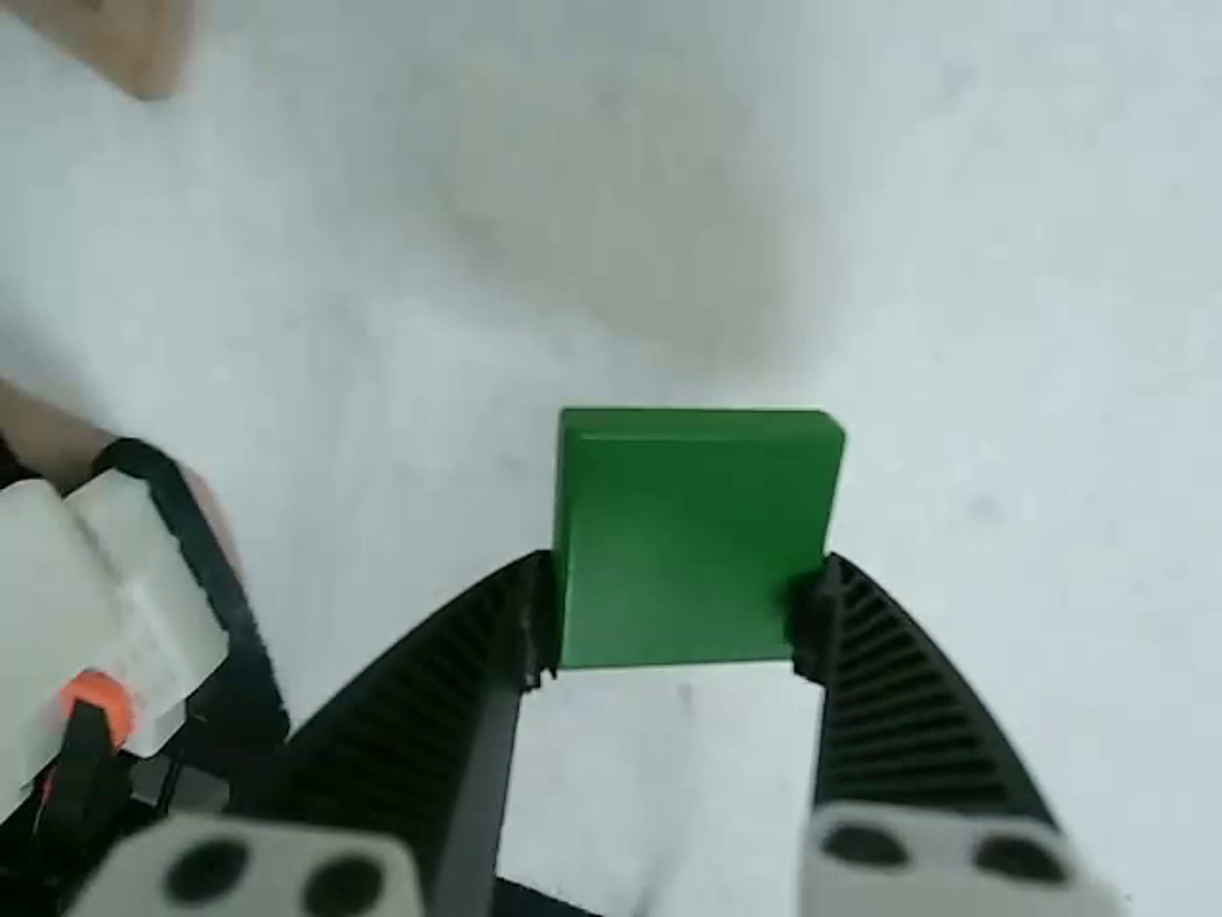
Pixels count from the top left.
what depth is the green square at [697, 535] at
0.122 meters
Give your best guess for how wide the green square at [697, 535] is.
0.039 meters
